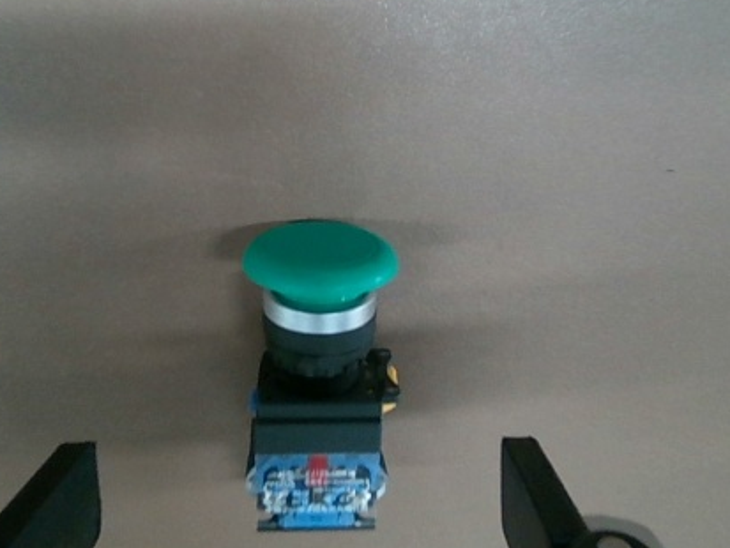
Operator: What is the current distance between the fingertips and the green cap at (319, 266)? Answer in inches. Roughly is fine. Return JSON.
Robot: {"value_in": 2}
